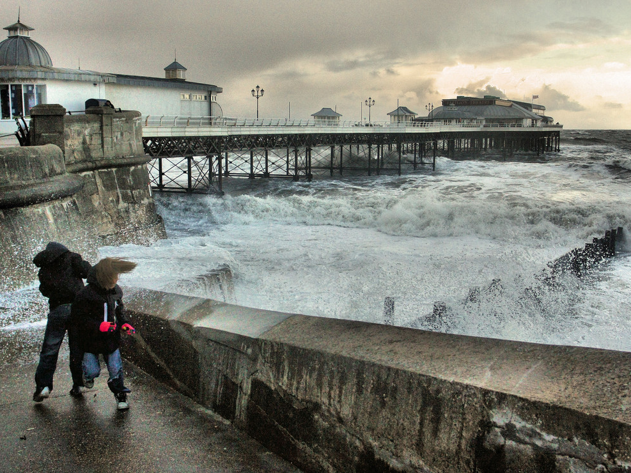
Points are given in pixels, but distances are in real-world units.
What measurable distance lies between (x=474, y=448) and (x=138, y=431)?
2253 mm

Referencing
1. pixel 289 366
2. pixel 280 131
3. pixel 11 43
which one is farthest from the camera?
pixel 280 131

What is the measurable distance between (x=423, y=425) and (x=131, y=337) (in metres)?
2.95

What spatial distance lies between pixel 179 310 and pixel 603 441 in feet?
10.3

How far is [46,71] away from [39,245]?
13816 millimetres

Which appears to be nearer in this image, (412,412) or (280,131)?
(412,412)

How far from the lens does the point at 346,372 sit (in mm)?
3064

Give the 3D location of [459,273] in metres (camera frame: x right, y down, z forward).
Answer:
(3.19, 0.81, 12.98)

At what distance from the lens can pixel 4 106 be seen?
69.4 feet

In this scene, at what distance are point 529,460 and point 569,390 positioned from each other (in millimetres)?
333

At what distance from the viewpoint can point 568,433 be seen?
2316 mm

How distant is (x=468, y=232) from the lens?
2136 cm

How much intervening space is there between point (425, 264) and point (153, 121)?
54.6 feet

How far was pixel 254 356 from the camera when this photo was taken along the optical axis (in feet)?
11.9

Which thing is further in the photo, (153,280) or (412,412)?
(153,280)

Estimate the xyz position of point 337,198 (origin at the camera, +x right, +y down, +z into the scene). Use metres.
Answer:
(1.17, -1.98, 30.73)

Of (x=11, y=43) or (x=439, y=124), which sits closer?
(x=11, y=43)

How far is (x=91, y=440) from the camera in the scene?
3744mm

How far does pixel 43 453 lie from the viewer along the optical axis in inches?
141

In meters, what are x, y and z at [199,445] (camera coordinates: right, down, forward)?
(-0.72, 1.29, 3.63)

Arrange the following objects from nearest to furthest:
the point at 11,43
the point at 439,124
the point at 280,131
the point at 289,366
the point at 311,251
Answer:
the point at 289,366
the point at 311,251
the point at 11,43
the point at 280,131
the point at 439,124

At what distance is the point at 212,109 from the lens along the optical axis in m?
32.9

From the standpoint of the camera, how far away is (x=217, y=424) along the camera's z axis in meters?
3.90
